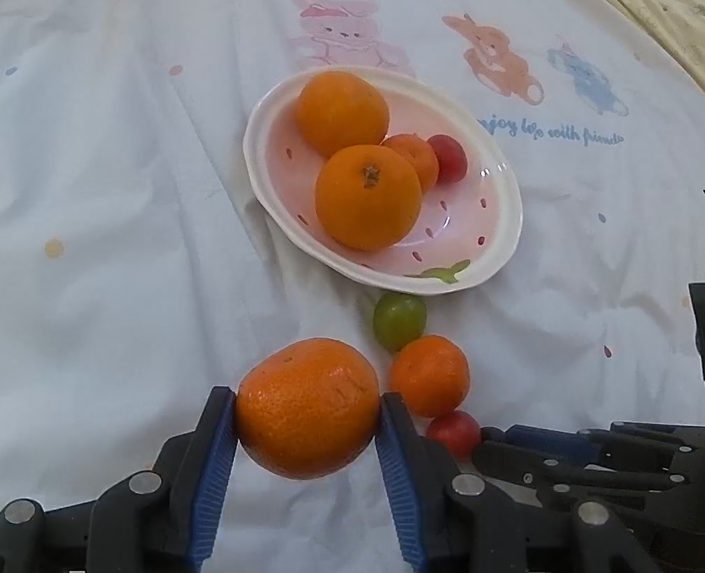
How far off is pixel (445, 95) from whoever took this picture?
Around 328 mm.

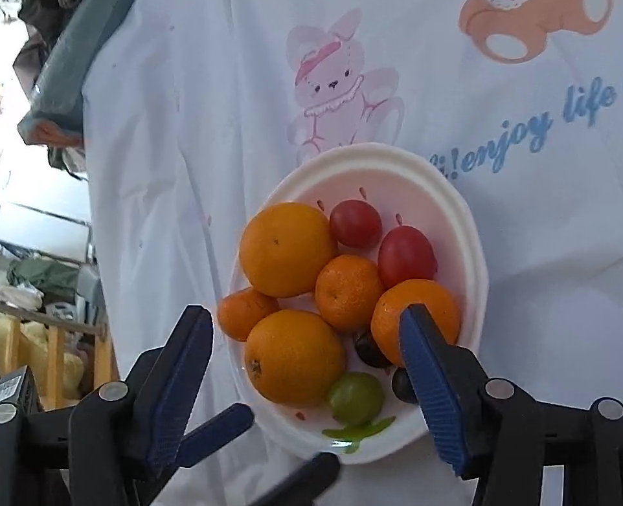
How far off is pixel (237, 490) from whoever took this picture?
Around 272 mm.

